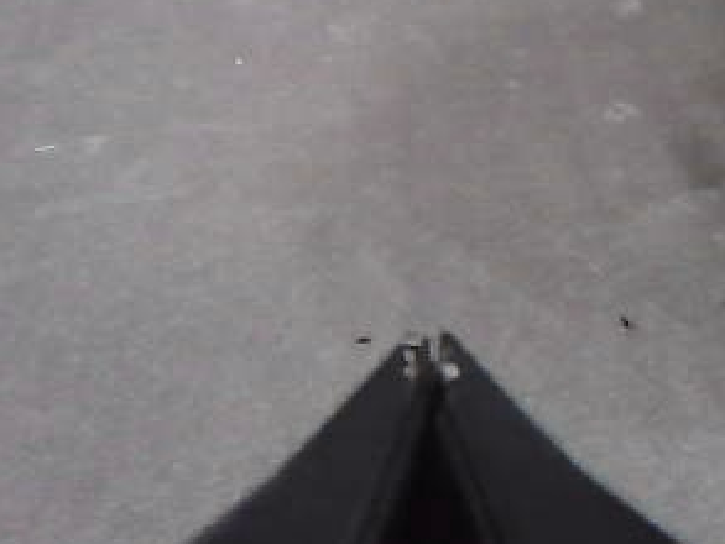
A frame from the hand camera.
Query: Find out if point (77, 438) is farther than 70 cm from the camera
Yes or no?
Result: No.
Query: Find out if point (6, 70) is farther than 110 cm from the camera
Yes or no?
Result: No.
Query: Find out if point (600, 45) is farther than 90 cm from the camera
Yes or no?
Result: No.
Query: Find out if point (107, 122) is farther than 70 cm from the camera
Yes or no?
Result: No.
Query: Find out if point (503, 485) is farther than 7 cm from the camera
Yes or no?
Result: Yes.
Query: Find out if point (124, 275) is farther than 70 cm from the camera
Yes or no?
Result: No.
